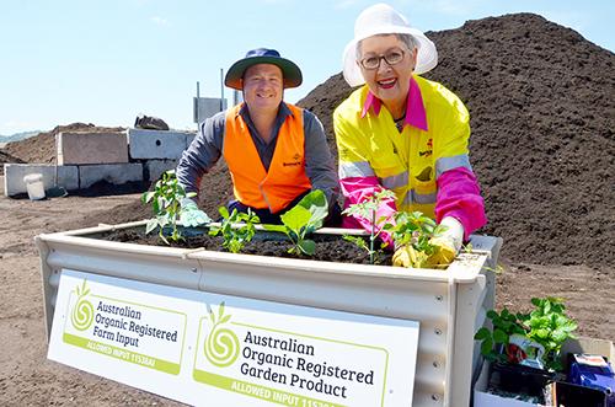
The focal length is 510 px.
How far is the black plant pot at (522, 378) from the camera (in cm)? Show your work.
Edge pixels: (490, 370), (552, 379)
Actual size ≈ 19.7 cm
Size in the image = √((552 − 490)² + (379 − 370)²) = 63 px
Depth = focal length × actual size ÷ size in the image = 510 × 19.7 ÷ 63 = 159.5 cm
